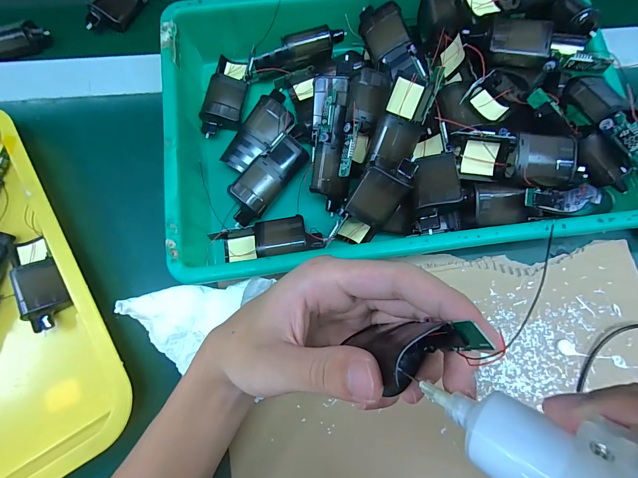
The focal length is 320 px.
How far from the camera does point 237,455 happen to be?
25.6 cm

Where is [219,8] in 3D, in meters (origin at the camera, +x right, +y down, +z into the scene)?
(-0.088, -0.204, 0.283)

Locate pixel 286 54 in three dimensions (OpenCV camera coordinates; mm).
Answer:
(-30, -173, 301)

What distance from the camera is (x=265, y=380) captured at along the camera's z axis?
0.467ft

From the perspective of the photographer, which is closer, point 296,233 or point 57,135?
point 296,233

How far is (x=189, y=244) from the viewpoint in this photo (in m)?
0.248

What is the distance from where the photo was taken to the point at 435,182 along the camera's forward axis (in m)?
0.243

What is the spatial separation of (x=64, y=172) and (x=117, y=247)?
4.43 inches

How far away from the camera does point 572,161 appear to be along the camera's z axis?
0.229 meters

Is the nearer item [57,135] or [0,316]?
[0,316]

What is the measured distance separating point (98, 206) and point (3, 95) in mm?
645

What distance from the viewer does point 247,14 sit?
29.0 cm

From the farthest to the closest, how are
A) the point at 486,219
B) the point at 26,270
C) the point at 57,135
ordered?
1. the point at 57,135
2. the point at 26,270
3. the point at 486,219

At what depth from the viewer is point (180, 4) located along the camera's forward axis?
0.907 ft

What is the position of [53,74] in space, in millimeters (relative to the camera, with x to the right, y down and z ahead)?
(-605, -377, 732)

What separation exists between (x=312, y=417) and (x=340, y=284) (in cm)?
16.6

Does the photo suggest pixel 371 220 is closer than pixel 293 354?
No

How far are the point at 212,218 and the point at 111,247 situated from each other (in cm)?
9.1

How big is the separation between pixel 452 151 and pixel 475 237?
7.0 cm

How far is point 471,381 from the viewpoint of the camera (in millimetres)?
120

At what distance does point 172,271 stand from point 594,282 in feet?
1.153

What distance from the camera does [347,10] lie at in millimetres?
296

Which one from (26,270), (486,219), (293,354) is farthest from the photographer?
(26,270)
